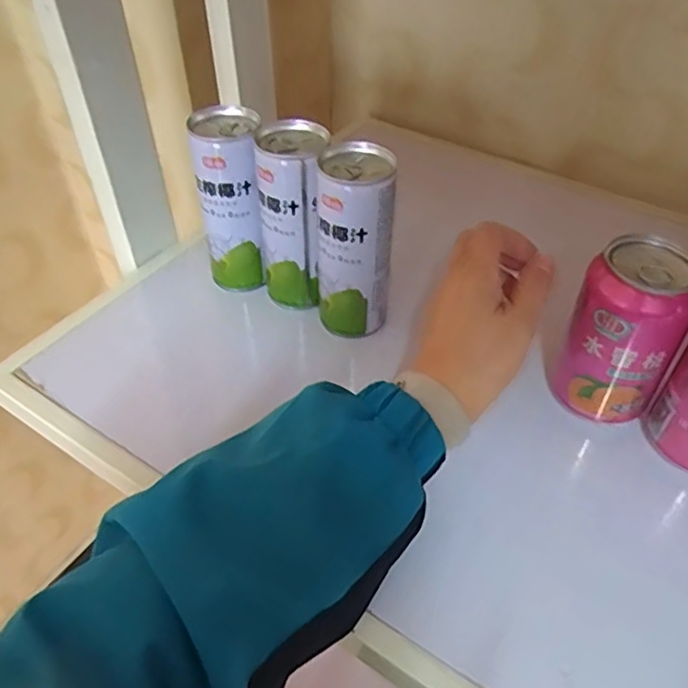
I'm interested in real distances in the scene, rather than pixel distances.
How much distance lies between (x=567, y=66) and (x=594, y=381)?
0.36 metres

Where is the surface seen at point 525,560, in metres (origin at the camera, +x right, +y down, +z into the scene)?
(0.098, 0.117, 0.342)

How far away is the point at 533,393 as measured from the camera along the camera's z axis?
42.6 cm

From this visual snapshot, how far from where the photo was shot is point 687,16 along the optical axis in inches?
21.26

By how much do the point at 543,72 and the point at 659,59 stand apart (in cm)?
10.3

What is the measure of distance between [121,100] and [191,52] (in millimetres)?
117

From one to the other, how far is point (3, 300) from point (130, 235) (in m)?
0.37

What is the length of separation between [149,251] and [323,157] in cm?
19.8

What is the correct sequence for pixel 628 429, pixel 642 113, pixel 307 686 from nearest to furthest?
pixel 628 429 → pixel 642 113 → pixel 307 686

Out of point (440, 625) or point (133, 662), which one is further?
point (440, 625)

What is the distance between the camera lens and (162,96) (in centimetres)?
58.4

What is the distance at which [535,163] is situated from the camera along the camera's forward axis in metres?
0.68

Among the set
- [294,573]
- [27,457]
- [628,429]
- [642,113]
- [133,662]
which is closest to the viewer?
[133,662]

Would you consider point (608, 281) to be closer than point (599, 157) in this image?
Yes

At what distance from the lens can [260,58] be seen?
547mm

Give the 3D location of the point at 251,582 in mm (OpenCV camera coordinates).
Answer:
(-41, 106, 280)

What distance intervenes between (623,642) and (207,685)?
0.676 ft

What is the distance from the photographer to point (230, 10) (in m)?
0.50

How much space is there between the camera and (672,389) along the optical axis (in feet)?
1.24

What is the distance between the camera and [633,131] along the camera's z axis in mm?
610

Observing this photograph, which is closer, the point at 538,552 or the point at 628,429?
the point at 538,552

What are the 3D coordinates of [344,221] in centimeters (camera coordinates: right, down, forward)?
(0.0, -7.8, 39.8)

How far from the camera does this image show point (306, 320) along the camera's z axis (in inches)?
20.15
